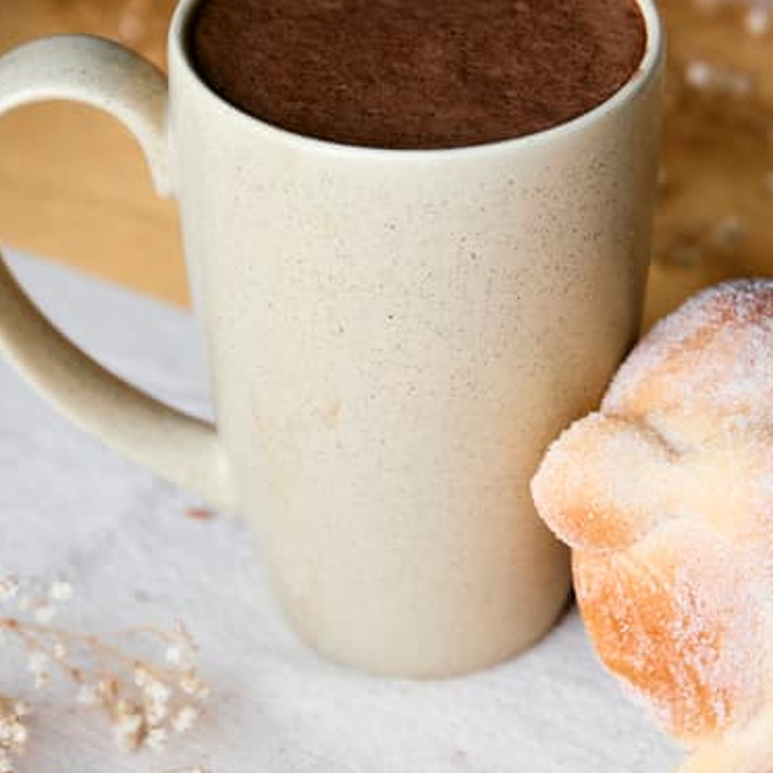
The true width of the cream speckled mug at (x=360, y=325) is 4.4 inches.
